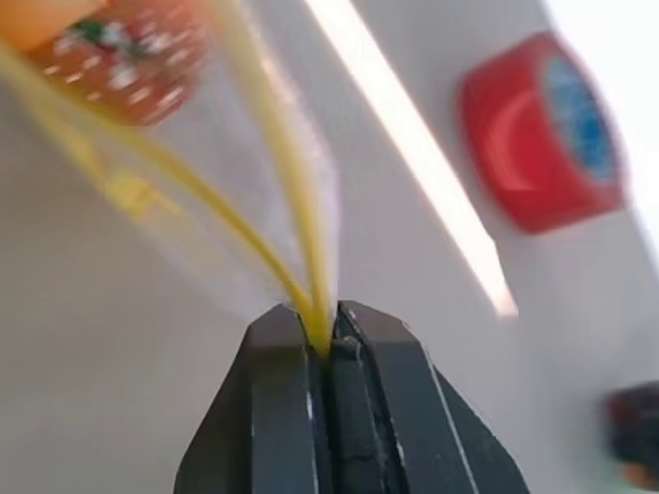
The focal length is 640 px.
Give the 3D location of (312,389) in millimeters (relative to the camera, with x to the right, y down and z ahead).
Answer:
(-2, 16, 70)

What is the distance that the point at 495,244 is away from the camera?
35.6 cm

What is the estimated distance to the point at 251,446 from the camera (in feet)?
0.204

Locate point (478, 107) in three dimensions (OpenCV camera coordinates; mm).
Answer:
(85, -80, 376)

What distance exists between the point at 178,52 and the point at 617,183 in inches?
12.01

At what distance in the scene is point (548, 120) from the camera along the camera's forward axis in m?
0.366

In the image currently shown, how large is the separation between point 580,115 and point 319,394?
36.6cm

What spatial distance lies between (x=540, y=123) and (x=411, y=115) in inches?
3.23

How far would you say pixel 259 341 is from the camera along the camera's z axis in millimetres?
75

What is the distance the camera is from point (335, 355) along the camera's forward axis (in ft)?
0.247

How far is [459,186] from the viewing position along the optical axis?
0.348 m

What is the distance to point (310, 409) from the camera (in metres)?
0.067

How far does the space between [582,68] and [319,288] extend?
38.2cm

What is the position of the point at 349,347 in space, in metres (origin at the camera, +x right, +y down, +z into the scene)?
(0.002, 0.012, 0.076)

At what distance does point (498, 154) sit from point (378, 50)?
0.093 m

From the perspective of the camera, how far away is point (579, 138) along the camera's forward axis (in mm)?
380

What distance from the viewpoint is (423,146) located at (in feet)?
1.095
